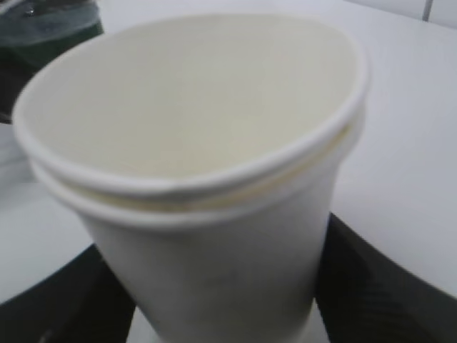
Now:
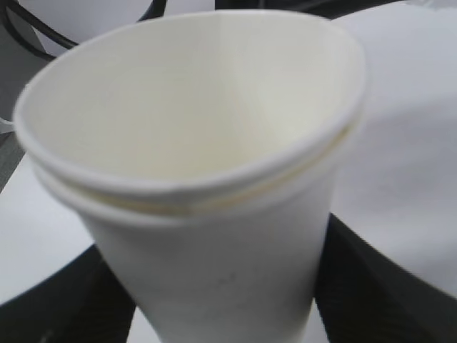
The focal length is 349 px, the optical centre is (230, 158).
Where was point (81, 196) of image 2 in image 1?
on the gripper
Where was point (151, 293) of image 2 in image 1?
on the gripper
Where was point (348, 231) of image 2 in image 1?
on the gripper
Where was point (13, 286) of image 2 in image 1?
out of view
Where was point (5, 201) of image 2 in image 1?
out of view
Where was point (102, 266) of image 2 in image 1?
on the gripper
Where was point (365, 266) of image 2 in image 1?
on the gripper
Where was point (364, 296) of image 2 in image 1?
on the gripper
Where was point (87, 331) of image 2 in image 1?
on the gripper
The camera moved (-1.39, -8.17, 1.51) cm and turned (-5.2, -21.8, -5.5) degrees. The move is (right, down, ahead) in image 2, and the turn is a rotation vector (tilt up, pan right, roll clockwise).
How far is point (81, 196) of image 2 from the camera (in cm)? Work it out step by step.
Match in image 1: it moves with the camera, so can't triangulate
Depth ≈ 6.1 cm
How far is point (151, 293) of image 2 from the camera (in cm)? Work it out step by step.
Match in image 1: it moves with the camera, so can't triangulate
Depth ≈ 7.9 cm
